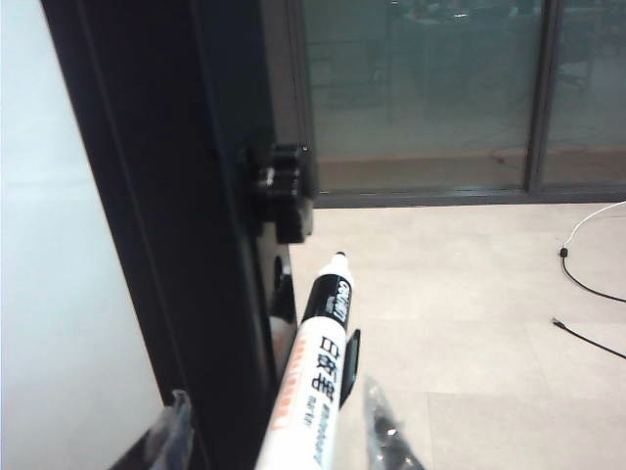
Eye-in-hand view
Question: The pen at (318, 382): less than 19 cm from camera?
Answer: Yes.

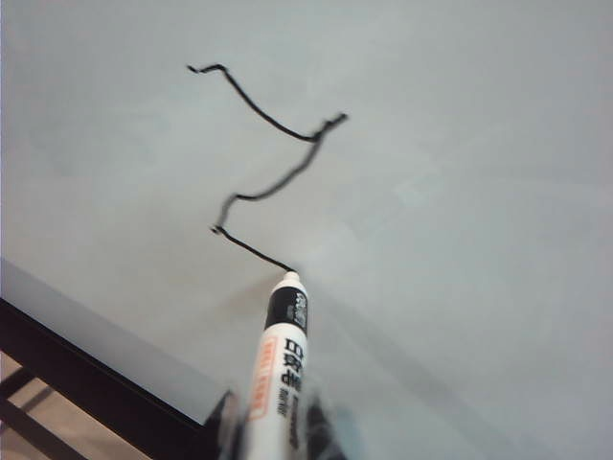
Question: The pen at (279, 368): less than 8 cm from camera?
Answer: No.

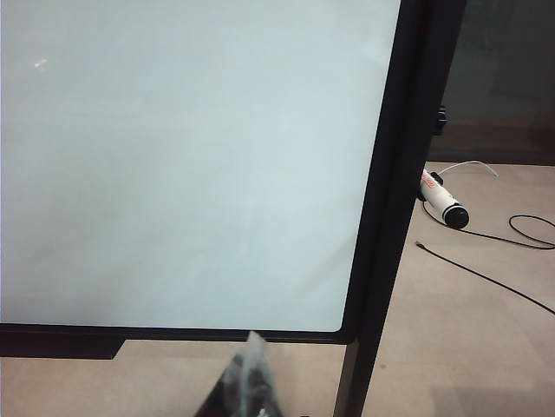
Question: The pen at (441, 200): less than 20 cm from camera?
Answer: No.

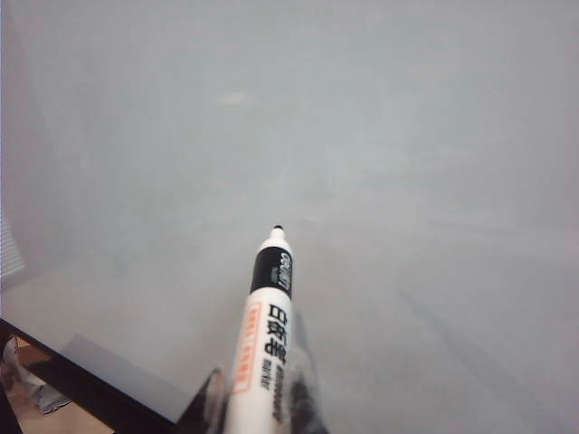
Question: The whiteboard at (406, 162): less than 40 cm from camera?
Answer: Yes.

